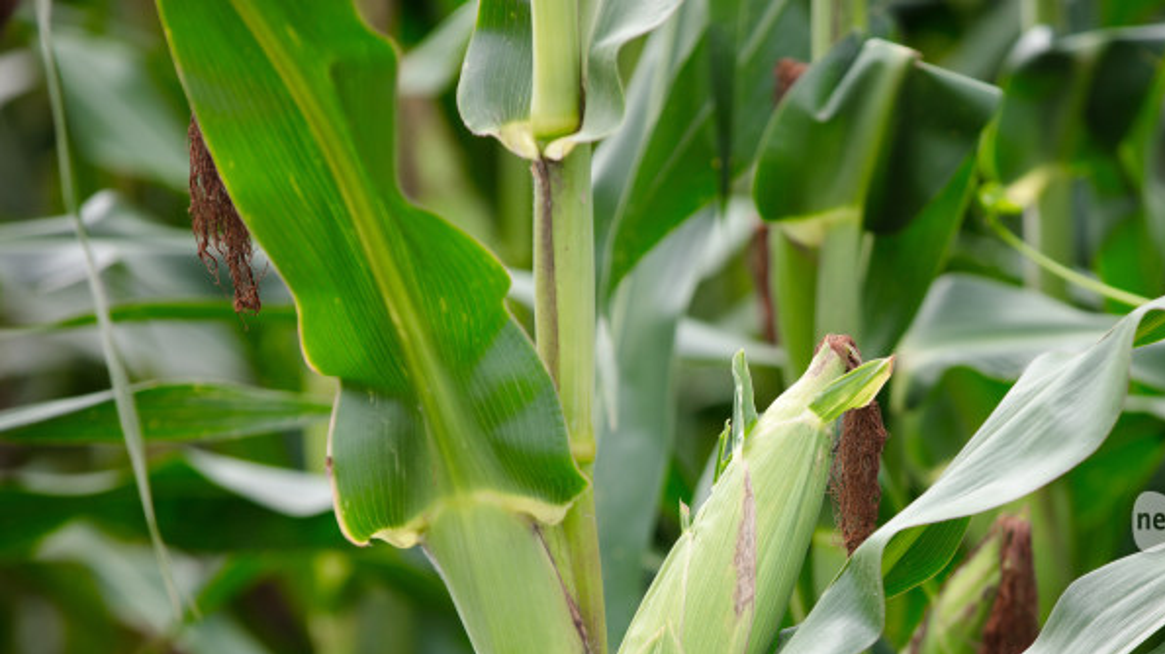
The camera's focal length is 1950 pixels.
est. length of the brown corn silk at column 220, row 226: 3.2 inches
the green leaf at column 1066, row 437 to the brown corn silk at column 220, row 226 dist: 13.4 inches
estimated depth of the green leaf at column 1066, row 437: 29.5 inches
